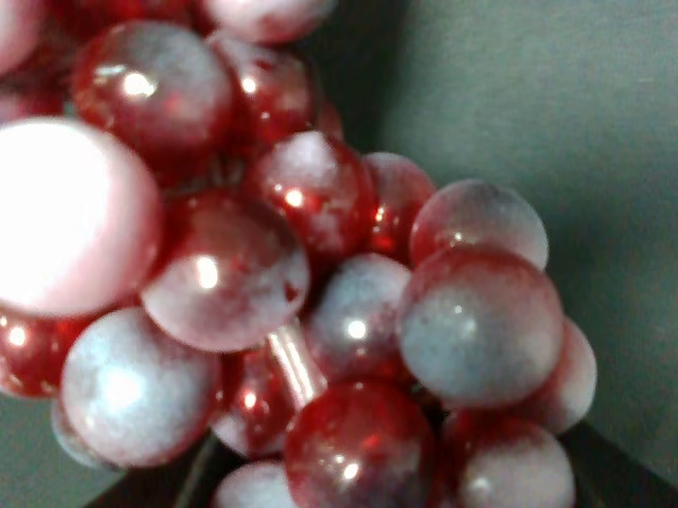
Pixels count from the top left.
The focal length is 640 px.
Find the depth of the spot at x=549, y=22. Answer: 6.4 inches
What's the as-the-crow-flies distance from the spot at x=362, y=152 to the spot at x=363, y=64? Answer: 0.9 inches
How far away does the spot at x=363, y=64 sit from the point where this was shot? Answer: 6.4 inches
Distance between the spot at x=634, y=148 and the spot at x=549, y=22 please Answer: 1.7 inches
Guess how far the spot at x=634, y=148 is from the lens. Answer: 6.9 inches
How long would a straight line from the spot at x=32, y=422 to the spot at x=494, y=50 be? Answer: 6.4 inches
